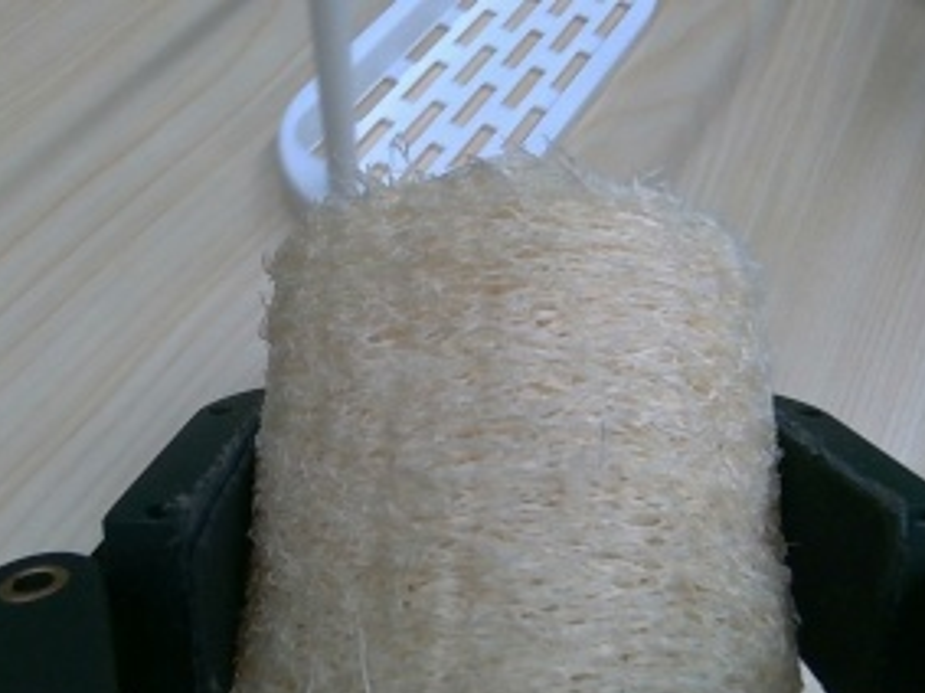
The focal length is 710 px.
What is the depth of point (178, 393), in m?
0.18
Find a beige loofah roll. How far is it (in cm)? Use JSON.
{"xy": [521, 622], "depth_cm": 6.1}
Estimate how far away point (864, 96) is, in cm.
24.2
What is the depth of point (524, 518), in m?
0.06
